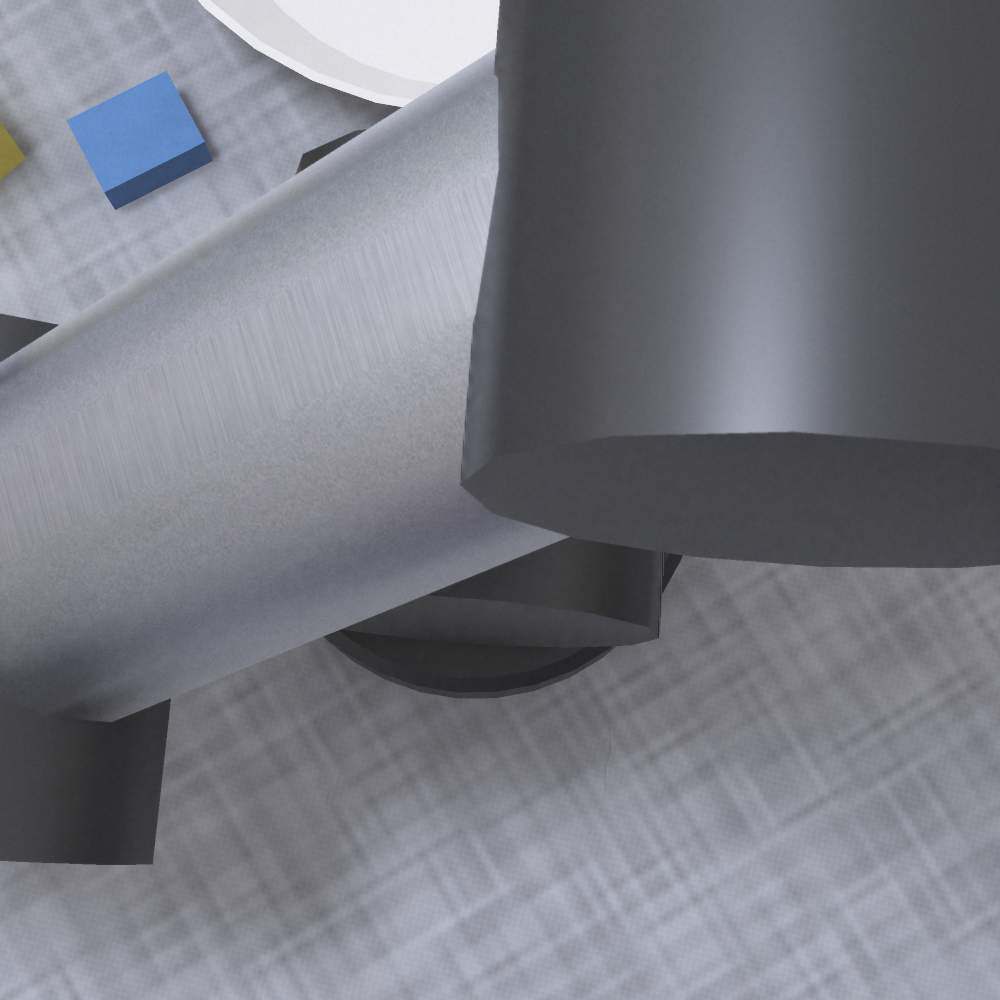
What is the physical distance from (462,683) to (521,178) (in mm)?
294

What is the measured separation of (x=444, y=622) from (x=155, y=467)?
15.2 centimetres

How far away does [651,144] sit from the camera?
0.228 metres

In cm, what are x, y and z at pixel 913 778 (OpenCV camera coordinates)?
(13.0, 8.7, 55.1)

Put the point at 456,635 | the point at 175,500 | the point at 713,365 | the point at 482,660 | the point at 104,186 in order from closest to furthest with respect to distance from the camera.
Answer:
the point at 713,365 < the point at 175,500 < the point at 456,635 < the point at 482,660 < the point at 104,186

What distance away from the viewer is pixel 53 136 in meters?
0.588

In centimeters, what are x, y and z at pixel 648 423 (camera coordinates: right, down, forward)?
(1.9, -1.0, 22.0)

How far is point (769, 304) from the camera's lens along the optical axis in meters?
0.216

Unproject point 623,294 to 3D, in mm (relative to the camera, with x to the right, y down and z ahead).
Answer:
(16, -26, 225)

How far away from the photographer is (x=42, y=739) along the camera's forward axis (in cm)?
36.6

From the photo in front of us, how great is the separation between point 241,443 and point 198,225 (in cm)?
30.2

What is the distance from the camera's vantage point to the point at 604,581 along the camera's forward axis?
41.1 cm

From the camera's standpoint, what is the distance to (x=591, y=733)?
55.3 cm

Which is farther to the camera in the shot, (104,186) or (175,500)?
(104,186)

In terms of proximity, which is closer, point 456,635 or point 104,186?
point 456,635

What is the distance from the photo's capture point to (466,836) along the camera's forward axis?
547mm

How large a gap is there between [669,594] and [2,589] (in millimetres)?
267

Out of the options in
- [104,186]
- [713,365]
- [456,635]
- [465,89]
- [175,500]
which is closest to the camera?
[713,365]

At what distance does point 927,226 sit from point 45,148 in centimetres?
43.1

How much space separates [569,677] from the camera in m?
0.551

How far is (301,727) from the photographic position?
1.814 feet

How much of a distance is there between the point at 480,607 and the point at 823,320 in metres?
0.208
